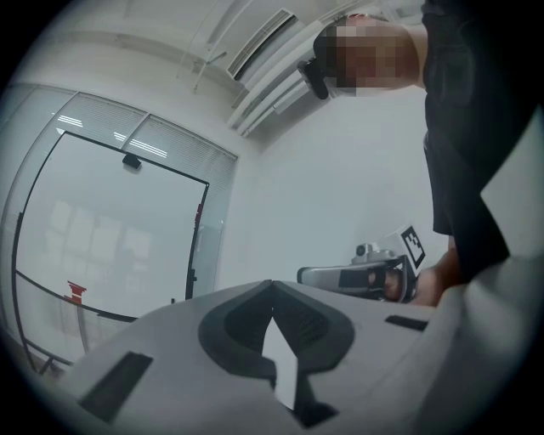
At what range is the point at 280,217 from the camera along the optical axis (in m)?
1.083

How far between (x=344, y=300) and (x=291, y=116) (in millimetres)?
2005

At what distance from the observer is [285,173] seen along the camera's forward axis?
1202 millimetres

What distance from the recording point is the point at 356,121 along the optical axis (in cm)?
80.0

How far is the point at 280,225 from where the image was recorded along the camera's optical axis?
1.051 meters

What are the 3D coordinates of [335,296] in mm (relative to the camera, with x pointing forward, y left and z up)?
(70, -41, -50)

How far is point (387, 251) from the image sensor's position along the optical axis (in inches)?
5.64

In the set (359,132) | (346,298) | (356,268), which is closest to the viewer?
(346,298)

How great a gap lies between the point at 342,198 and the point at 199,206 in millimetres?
935

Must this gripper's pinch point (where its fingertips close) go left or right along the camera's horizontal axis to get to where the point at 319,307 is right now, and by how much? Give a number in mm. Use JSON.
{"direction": "right", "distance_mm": 18}

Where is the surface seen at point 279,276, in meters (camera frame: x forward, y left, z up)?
(0.907, -0.055, -0.440)

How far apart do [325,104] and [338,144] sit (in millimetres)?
722

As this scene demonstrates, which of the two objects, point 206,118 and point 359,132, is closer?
point 359,132

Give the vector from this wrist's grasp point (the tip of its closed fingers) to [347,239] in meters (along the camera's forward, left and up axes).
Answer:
(0.563, -0.427, -0.071)

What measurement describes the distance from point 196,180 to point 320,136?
1113 millimetres

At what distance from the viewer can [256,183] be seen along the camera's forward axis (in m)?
1.504

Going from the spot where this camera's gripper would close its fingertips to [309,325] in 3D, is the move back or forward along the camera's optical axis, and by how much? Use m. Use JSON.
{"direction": "back", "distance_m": 0.049}

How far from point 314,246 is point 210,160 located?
130.4 centimetres

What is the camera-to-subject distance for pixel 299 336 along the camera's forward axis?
6.9 centimetres

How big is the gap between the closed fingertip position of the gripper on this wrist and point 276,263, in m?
0.904

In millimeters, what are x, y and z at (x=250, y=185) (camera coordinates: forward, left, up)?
(1459, 252, 376)

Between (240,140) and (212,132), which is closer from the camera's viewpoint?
(212,132)

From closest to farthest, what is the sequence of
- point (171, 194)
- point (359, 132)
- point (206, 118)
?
1. point (171, 194)
2. point (359, 132)
3. point (206, 118)

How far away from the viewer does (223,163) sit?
1.328 metres

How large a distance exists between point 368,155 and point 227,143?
4.704ft

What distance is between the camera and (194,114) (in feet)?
3.658
